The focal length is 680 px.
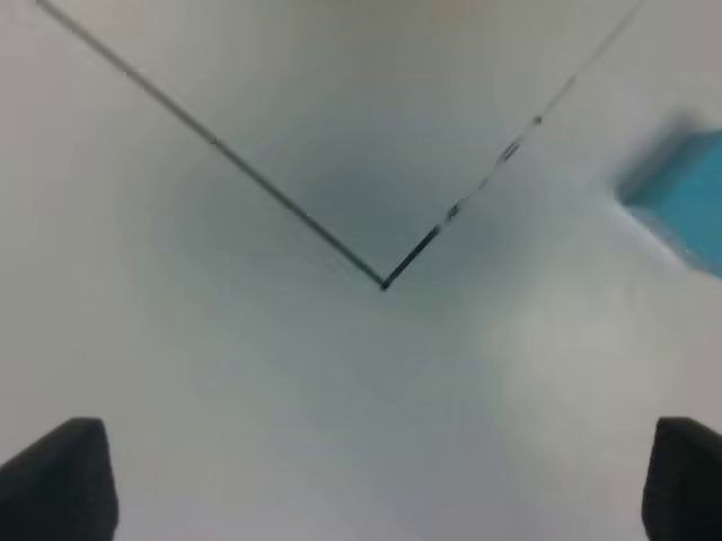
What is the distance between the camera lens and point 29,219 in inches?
12.08

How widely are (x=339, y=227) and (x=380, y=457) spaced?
10.5 centimetres

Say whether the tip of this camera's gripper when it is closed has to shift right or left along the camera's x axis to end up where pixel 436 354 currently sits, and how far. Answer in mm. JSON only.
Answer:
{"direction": "right", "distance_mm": 26}

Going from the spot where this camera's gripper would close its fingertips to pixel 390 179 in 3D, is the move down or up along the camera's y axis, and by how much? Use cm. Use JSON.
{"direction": "up", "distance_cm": 7.0}

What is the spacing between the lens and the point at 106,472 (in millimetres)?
121

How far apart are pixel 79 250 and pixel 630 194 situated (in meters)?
0.24

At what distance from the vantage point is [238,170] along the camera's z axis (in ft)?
0.96

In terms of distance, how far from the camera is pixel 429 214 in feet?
0.94

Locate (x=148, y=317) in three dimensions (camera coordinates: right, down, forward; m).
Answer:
(-0.098, 0.019, 0.308)

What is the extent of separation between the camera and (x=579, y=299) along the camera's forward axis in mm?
285

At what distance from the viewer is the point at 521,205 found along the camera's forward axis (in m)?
0.28

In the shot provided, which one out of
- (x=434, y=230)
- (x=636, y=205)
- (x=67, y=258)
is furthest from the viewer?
(x=67, y=258)

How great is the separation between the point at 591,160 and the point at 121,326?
21.5 cm

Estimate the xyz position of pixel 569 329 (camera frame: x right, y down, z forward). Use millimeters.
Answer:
(85, 23, 288)

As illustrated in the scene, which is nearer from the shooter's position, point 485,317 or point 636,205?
point 636,205

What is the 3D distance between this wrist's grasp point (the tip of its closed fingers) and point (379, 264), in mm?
172

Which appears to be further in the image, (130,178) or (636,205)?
(130,178)

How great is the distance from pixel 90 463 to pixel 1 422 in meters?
0.25

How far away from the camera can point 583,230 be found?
0.918 feet

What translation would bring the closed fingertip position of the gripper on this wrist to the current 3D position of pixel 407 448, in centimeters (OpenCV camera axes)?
(1.5, 4.7, 18.1)

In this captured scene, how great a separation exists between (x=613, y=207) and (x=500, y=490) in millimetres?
131

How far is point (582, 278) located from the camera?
0.930 feet

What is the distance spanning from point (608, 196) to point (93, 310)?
0.23m

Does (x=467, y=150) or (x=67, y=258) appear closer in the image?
(x=467, y=150)

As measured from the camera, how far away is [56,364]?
1.038 feet

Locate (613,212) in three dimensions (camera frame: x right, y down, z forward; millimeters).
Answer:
(99, -25, 278)

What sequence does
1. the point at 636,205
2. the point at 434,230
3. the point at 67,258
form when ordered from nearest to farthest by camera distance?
the point at 636,205 → the point at 434,230 → the point at 67,258
